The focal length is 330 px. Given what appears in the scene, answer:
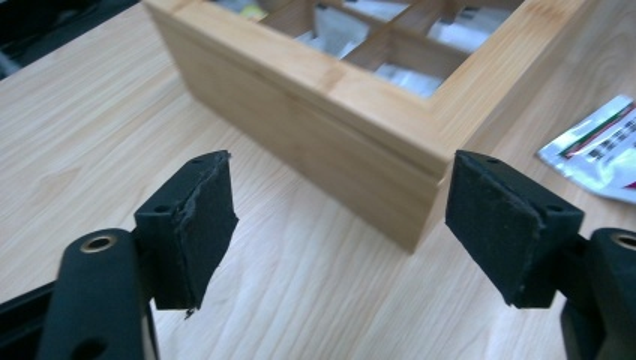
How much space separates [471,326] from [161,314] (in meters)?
0.169

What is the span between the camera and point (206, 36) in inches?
7.44

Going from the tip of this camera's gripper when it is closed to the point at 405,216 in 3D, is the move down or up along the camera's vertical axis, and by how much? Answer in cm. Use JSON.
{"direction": "down", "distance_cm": 2.3}

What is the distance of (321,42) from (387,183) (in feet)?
0.429

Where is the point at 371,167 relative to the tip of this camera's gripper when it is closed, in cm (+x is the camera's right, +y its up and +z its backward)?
(2.1, 0.2, -4.9)

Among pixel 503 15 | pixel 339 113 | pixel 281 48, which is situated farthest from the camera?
pixel 503 15

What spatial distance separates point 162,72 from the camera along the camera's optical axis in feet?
1.028

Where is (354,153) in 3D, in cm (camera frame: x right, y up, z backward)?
(1.8, 1.3, -15.9)

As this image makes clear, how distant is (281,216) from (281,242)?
0.018 meters

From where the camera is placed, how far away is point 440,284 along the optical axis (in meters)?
0.179

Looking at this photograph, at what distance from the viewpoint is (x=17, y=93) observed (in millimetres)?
315

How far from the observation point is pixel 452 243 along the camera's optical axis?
0.192 metres

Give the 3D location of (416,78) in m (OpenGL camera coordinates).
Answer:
(0.059, 0.061, -0.196)

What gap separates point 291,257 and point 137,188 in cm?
12.9

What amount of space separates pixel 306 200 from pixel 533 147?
0.162 meters

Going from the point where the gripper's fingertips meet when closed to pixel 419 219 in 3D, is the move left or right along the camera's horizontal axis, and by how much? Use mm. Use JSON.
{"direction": "right", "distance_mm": 44}

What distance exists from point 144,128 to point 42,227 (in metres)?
0.101

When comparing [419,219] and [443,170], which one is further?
[419,219]

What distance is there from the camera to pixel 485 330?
16.5cm

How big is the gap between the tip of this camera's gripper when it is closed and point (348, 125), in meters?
0.045

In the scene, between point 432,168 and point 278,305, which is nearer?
point 432,168

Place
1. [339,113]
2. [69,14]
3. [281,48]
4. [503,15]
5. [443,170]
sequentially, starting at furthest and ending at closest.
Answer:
[69,14]
[503,15]
[281,48]
[339,113]
[443,170]

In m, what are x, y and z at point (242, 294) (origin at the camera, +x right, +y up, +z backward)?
(-0.043, -0.065, -0.186)

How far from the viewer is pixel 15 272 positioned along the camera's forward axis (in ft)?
0.675

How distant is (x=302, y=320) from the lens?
0.575 ft

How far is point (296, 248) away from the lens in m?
0.199

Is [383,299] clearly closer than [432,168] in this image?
No
